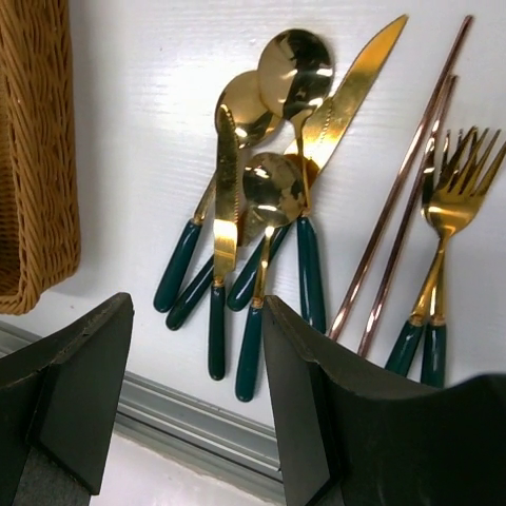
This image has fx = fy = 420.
Q: If I poke the right side of the fork near (453, 205), as seen in the image, does it move closer to the spoon near (273, 185)?
A: Yes.
Q: If this photo were turned upside down, would the fork near (453, 205) show up to the left or right of the spoon near (273, 185)?
A: Left.
Q: The dark teal handle near (173, 276) gets reached by a sideways scan starting at the image centre if the scan goes which way, left or right?
A: Left.
